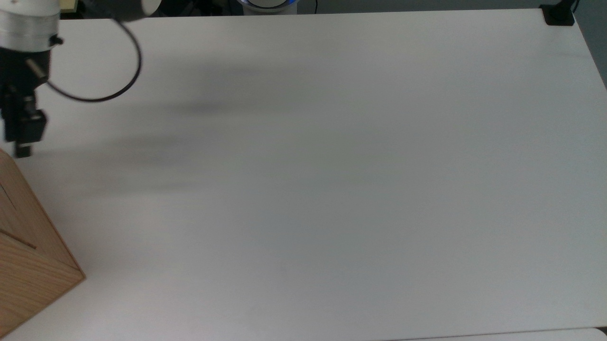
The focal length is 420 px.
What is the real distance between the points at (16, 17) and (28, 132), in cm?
15.6
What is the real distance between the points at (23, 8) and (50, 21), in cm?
3.5
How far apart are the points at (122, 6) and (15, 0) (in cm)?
11.3
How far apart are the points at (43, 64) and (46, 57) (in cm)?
1.0
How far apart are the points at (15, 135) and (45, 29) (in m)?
0.168
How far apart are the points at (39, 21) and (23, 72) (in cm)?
7.4
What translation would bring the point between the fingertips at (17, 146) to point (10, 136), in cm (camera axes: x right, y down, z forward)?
-1.2, -1.5, 0.4
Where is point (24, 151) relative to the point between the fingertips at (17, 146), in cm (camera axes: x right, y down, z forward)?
2.5, 0.8, -2.1
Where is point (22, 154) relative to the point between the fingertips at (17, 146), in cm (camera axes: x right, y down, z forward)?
2.3, 1.2, -2.2
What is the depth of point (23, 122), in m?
0.552
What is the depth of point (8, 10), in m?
0.478
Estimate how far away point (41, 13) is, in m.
0.502
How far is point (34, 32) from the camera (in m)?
0.504
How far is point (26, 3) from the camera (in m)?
0.480
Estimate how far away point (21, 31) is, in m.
0.495
